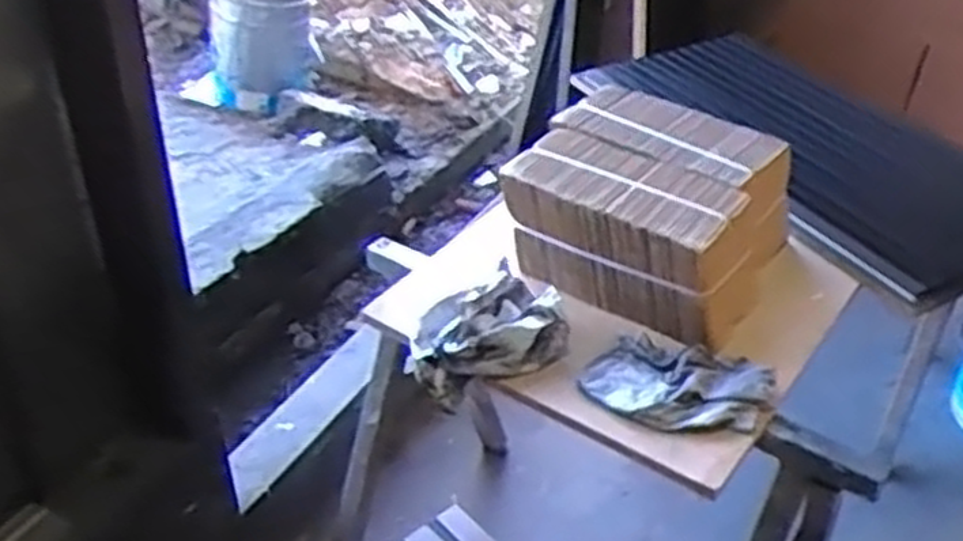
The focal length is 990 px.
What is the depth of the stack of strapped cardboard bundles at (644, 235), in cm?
142.7
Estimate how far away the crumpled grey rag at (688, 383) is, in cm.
123.8
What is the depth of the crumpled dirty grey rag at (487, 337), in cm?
129.1
